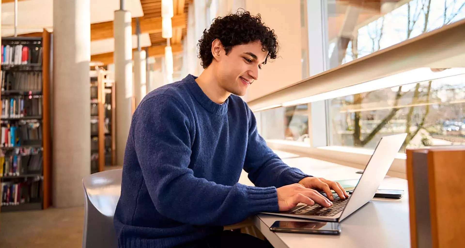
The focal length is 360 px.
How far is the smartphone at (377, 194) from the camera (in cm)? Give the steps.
Opposite edges: (348, 192), (402, 195)
Real size across the line of sight ≈ 18.6 cm
Size in the image = √((402 − 348)² + (195 − 192)²) = 54 px
Depth = focal length × real size / size in the image = 360 × 18.6 / 54 = 124.0 cm
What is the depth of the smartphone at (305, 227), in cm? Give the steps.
Opposite edges: (271, 226), (340, 229)
Real size across the line of sight ≈ 16.6 cm
Size in the image = √((340 − 271)² + (229 − 226)²) = 69 px
Depth = focal length × real size / size in the image = 360 × 16.6 / 69 = 86.6 cm
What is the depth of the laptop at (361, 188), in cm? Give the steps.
Opposite edges: (275, 214), (405, 133)
Real size across the line of sight ≈ 41.6 cm
Size in the image = √((405 − 275)² + (214 − 133)²) = 153 px
Depth = focal length × real size / size in the image = 360 × 41.6 / 153 = 97.9 cm
